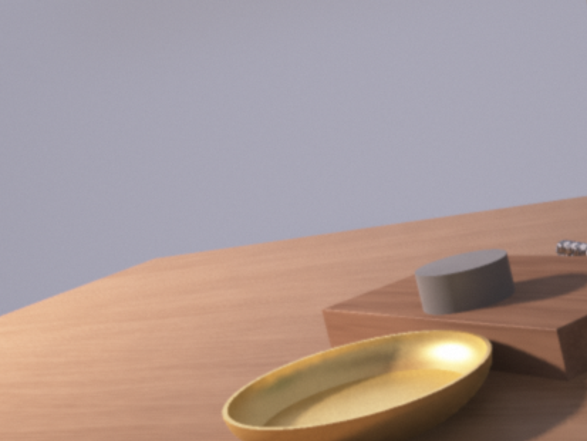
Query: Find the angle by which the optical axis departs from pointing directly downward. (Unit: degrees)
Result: 84
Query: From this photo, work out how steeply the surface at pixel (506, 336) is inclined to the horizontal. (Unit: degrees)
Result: 90
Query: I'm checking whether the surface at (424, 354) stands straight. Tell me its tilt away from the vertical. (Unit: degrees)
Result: 40
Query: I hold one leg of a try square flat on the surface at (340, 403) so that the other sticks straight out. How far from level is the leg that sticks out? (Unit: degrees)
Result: 90
